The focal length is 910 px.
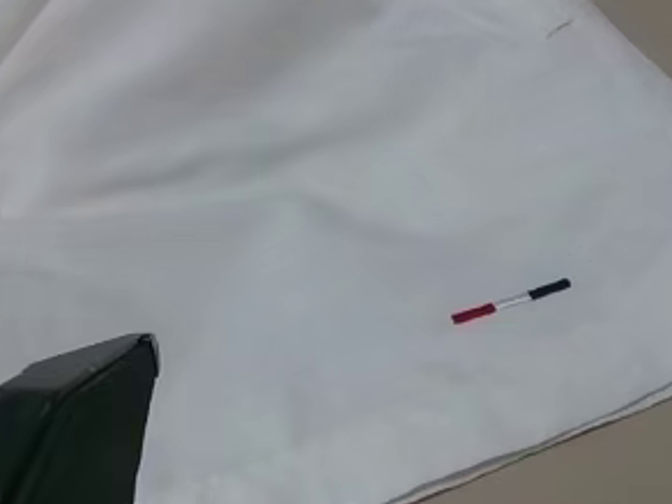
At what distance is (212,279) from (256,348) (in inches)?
1.36

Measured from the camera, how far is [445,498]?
219mm

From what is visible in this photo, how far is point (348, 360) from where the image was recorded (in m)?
0.253

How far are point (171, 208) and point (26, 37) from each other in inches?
3.35

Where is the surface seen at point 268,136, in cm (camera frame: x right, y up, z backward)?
(-2.4, 4.1, -33.4)

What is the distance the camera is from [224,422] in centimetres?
24.6

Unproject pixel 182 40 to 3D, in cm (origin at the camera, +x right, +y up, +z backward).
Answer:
(-5.6, 7.7, -34.0)

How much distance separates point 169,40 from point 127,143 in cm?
4.1

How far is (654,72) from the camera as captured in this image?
30.7 cm

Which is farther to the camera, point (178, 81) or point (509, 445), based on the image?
point (178, 81)

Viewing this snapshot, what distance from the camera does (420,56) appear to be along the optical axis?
35.3 cm

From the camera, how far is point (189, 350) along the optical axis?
26.7 cm

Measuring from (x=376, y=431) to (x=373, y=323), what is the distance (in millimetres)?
37

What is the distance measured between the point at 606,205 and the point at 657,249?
23 mm

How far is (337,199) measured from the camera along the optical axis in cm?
30.2

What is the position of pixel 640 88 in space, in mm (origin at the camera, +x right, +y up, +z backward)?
(103, 55, -305)

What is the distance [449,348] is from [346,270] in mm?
46

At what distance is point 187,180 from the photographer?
1.069 feet

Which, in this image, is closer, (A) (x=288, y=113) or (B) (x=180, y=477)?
(B) (x=180, y=477)

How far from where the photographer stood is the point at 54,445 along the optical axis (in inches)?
2.82

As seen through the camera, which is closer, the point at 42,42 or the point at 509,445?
the point at 509,445
